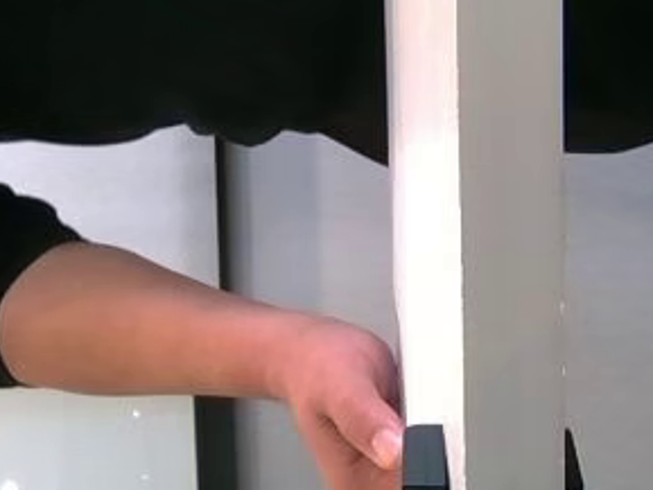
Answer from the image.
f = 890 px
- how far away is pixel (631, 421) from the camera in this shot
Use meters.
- Around 1.23 metres.
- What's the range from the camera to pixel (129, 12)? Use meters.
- Around 0.52 metres.
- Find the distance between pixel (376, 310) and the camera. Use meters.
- Around 1.23 metres.
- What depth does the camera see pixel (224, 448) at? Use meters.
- Around 1.24 metres.
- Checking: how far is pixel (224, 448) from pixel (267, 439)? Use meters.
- Around 0.06 metres.
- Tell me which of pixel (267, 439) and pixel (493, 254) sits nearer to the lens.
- Pixel (493, 254).
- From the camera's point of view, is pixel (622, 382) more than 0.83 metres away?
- Yes.
